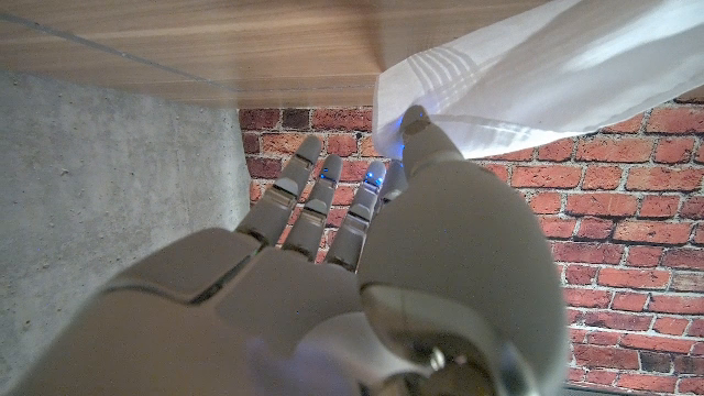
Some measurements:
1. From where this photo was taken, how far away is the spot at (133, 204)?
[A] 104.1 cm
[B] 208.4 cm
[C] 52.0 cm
C
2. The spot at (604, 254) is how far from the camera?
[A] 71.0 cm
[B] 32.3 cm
A
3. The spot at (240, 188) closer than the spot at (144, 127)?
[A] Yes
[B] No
B
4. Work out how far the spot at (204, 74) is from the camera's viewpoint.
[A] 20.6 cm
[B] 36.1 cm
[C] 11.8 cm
B
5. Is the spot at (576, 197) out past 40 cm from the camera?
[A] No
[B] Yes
B
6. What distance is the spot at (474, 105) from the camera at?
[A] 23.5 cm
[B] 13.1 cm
B
